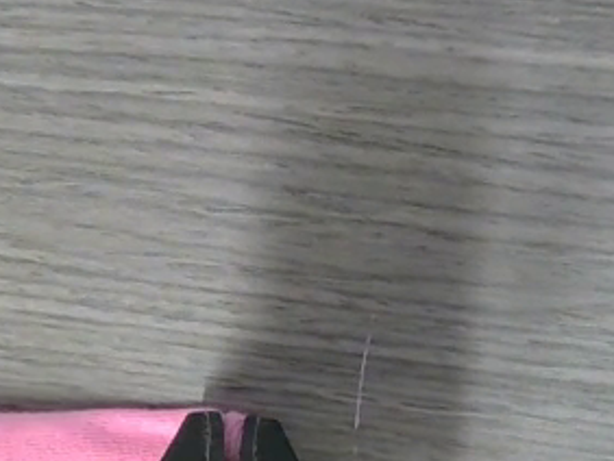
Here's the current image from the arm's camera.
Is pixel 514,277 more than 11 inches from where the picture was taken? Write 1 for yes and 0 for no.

0

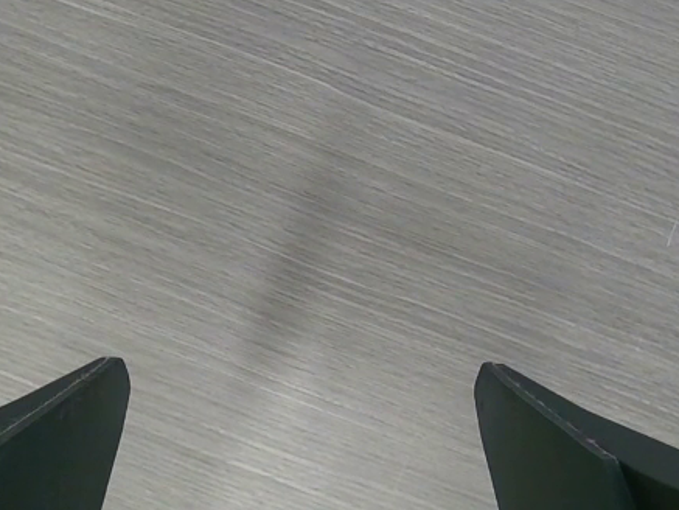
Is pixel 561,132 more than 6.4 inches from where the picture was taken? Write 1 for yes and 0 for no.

1

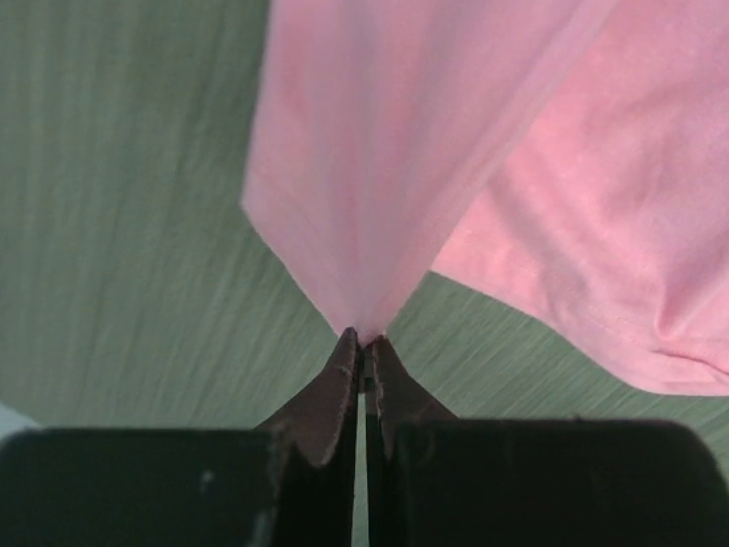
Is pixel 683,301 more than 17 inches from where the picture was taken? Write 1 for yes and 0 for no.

0

